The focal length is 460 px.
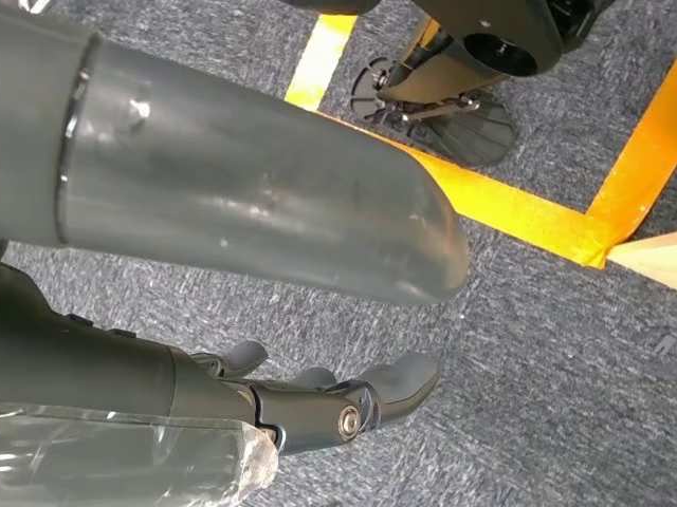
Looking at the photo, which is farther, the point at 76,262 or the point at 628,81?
the point at 76,262

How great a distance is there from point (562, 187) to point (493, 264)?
13.1 centimetres

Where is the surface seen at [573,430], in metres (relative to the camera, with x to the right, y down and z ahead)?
(0.300, 0.227, 0.592)

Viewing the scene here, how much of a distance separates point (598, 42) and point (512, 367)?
0.436 m

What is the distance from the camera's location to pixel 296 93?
71.8 centimetres

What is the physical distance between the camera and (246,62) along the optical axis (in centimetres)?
74.6

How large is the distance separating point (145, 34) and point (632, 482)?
101.2 centimetres

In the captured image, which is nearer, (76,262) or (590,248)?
(590,248)

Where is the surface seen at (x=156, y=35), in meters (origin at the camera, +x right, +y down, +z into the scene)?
(-0.328, -0.393, 0.800)

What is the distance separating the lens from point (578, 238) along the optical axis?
59.9 cm

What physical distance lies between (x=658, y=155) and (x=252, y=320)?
59.8 centimetres

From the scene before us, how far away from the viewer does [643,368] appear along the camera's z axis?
1.882ft

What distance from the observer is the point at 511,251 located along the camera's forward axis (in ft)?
2.037

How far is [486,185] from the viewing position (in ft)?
2.081

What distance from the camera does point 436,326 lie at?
645mm

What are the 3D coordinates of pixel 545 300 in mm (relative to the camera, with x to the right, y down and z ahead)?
(269, 62, 607)

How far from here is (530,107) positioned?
622 millimetres

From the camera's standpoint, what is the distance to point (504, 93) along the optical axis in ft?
2.074

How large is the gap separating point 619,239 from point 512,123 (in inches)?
7.86

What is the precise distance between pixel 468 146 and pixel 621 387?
1.187ft

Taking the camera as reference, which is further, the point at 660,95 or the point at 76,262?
the point at 76,262
